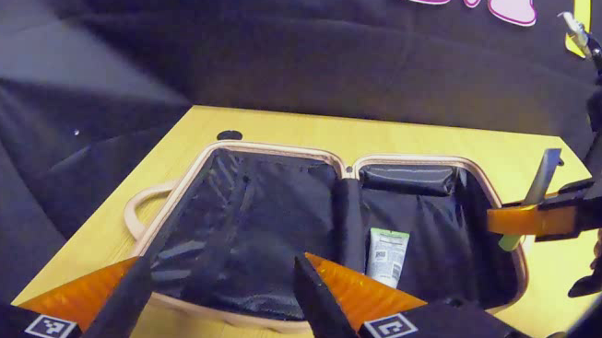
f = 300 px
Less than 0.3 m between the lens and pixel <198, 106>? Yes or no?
no
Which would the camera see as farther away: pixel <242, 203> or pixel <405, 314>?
Pixel <242, 203> lies farther out.
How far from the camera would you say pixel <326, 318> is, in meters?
About 0.105 m.
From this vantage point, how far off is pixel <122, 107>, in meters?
0.574 m, roughly.
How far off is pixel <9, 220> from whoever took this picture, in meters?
Maybe 0.389 m.
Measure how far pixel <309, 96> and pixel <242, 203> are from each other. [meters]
Around 0.355 m, point to point.
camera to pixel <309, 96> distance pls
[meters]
It's about 0.637 m away.
